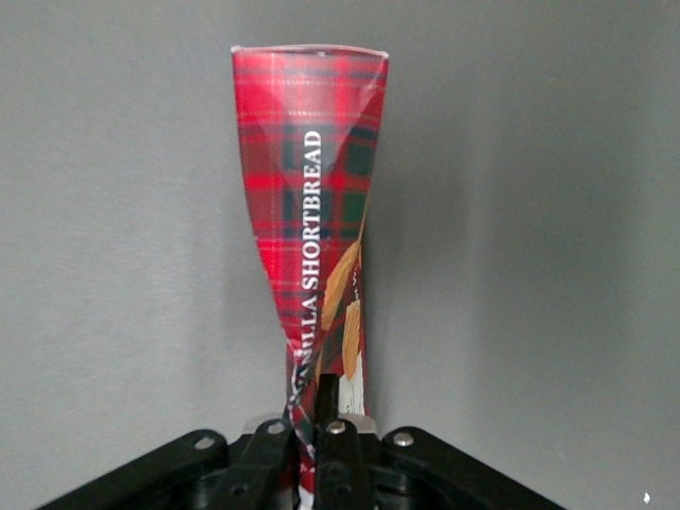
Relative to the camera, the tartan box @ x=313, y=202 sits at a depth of 11 centimetres.
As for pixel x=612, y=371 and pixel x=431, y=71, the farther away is pixel x=612, y=371.
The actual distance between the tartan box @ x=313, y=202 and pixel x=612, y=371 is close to 28 centimetres.
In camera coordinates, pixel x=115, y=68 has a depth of 20 centimetres.
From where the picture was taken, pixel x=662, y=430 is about 31 centimetres away.
